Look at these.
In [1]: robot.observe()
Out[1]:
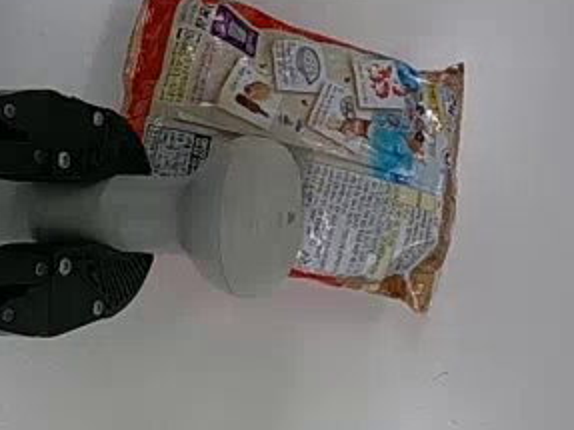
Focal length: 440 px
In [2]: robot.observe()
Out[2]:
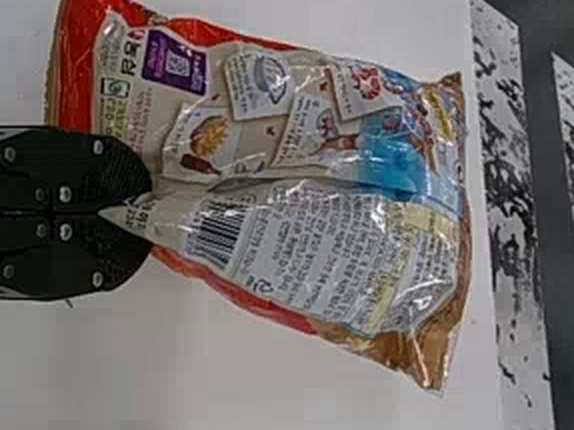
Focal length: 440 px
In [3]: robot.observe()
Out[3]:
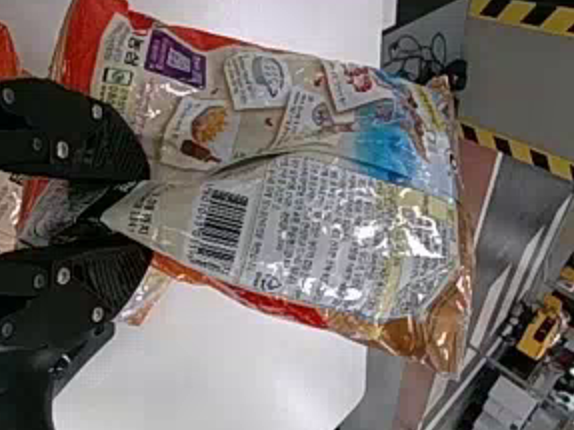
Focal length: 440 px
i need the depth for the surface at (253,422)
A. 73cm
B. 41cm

A

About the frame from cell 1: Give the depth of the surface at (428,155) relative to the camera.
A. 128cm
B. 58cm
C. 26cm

C

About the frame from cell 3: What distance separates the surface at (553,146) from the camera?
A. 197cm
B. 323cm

A

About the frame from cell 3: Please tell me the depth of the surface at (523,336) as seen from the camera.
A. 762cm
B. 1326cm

A

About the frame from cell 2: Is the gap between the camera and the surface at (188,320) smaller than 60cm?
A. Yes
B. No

A

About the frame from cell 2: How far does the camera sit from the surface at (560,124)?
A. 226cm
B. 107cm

A

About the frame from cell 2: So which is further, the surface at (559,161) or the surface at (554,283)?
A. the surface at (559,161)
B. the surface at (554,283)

A

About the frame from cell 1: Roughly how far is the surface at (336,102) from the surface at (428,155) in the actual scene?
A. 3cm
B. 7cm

B

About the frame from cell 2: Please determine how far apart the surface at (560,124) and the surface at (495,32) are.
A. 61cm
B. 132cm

A

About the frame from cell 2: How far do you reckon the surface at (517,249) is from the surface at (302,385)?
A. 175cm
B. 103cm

A

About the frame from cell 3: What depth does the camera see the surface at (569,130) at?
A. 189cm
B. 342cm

A

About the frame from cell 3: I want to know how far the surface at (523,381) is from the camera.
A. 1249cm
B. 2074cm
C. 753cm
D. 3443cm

C

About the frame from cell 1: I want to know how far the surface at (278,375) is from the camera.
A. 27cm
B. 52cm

A

